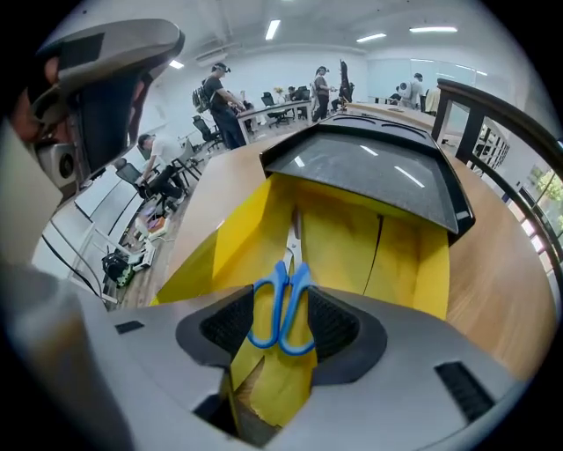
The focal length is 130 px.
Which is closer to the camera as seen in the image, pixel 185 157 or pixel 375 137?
pixel 375 137

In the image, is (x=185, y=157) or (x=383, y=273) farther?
(x=185, y=157)

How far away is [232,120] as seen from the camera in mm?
1584

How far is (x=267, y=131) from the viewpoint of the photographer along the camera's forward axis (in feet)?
10.48

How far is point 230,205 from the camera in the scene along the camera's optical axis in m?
0.21

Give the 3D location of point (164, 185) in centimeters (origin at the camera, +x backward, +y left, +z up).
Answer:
(-148.0, 168.7, 53.1)

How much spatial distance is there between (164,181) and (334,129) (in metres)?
2.22

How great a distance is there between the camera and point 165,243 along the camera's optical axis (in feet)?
4.02

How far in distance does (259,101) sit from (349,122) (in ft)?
17.10

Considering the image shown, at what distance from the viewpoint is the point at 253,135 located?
321.6 cm

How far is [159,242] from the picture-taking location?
1255 millimetres

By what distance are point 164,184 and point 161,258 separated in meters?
1.07

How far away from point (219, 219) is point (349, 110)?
155.8 centimetres

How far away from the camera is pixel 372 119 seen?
0.634 feet

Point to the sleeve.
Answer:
(339,233)

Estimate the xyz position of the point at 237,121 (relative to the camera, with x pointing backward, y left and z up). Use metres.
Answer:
(-1.639, 0.675, 1.501)

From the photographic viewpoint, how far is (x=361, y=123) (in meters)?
0.18
